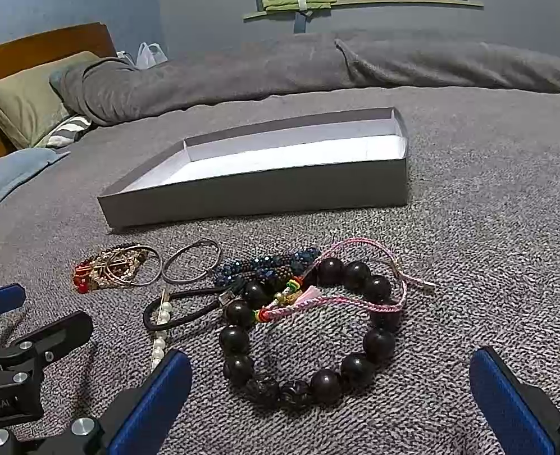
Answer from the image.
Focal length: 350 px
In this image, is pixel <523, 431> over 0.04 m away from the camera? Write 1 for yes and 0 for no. 1
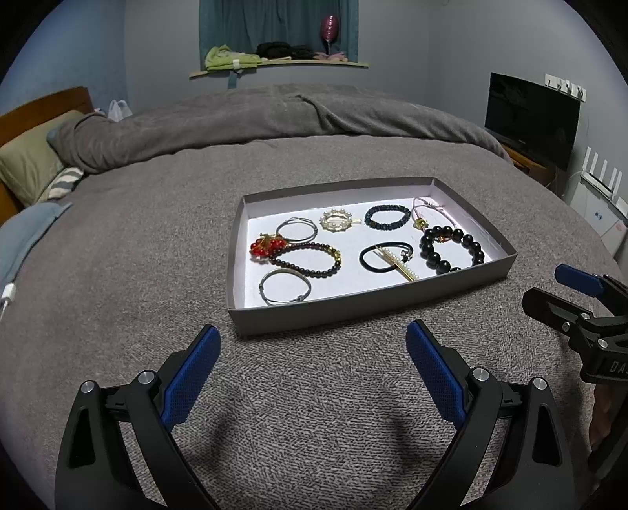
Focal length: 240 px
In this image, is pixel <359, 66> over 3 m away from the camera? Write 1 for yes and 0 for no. 0
